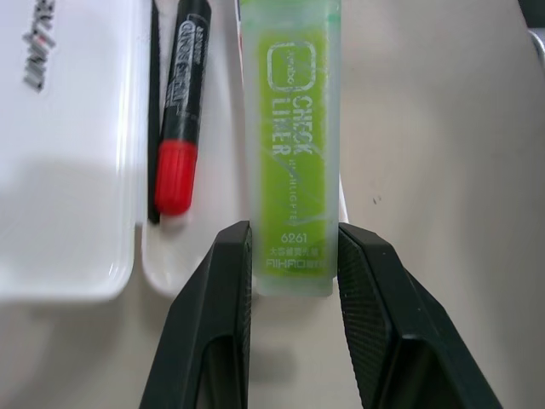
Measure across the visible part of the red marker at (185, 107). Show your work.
Real size: about 1.6 cm
Opposite edges: (166, 106), (200, 109)
Apparent size = sqrt((200 - 166)^2 + (109 - 106)^2) = 34 px
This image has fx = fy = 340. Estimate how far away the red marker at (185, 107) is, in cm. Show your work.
Depth = focal length * real size / apparent size = 340 * 1.6 / 34 = 16.0 cm
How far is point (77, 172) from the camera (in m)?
0.13
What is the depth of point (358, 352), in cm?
7.5
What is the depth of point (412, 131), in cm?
16.4
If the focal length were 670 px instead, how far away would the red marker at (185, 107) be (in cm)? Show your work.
Depth = focal length * real size / apparent size = 670 * 1.6 / 34 = 31.5 cm
